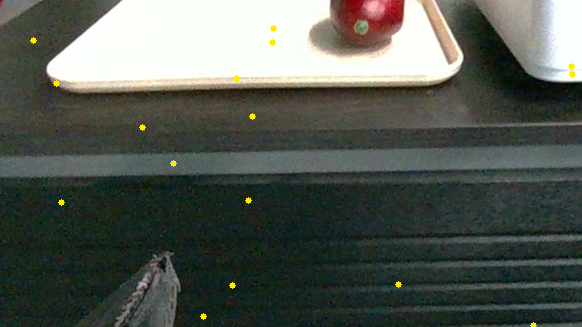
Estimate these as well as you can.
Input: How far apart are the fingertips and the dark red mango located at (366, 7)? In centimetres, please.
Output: Right now, the dark red mango located at (366, 7) is 34.6 centimeters from the gripper tips.
